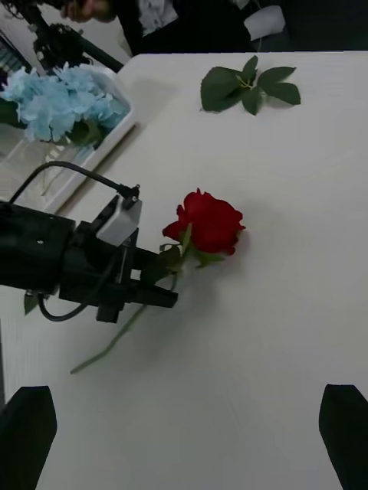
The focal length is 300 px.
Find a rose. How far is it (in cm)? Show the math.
Position in the image: (212, 225)
Edges: (177, 210), (238, 237)
Apparent size = √((238 − 177)² + (237 − 210)²) = 67 px
Actual size ≈ 7.7 cm
Distance = focal length × actual size / apparent size = 300 × 7.7 / 67 = 34.5 cm
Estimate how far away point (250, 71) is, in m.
0.49
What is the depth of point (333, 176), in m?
0.32
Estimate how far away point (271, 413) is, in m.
0.25
